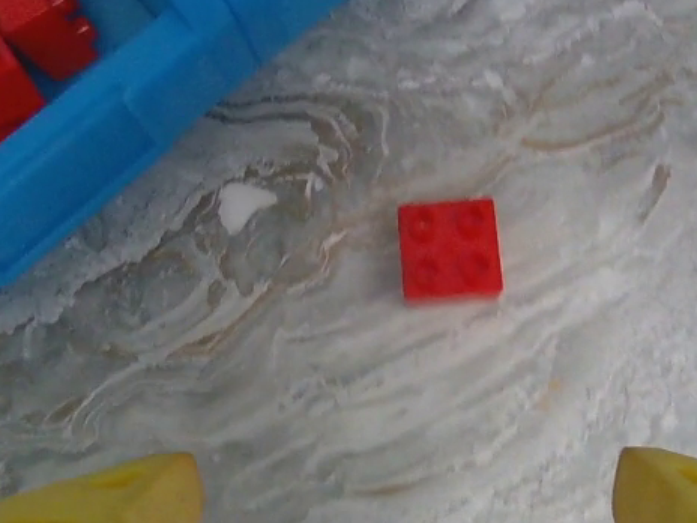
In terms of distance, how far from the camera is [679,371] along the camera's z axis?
18.6 cm

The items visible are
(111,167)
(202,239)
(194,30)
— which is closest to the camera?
(194,30)

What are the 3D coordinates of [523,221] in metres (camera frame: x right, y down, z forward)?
(0.062, -0.014, 0.205)

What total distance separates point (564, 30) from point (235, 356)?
0.566 ft

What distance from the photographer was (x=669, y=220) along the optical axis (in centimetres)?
19.8

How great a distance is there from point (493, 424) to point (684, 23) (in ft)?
0.545

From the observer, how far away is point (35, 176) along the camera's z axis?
0.180 meters

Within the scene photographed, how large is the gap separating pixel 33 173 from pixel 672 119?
21.3 cm

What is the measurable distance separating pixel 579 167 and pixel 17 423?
0.719 feet

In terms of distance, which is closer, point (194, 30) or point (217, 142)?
point (194, 30)

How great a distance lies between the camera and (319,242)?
0.214m

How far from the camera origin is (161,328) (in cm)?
21.6

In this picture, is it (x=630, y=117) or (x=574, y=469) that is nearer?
(x=574, y=469)

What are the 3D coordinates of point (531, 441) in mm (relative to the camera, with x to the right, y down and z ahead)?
(60, 59, 189)

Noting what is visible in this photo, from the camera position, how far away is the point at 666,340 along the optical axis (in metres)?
0.189

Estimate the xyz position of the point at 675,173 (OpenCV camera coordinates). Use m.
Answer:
(0.117, -0.031, 0.201)

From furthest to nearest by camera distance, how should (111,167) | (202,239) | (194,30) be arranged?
(202,239)
(111,167)
(194,30)

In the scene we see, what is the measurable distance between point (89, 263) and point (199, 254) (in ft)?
0.137

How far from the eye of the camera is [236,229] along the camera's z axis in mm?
220

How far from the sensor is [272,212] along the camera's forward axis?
0.220m

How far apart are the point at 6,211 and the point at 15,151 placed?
20 mm

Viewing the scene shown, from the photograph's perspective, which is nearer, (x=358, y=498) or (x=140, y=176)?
(x=358, y=498)

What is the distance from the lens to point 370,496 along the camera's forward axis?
192 mm
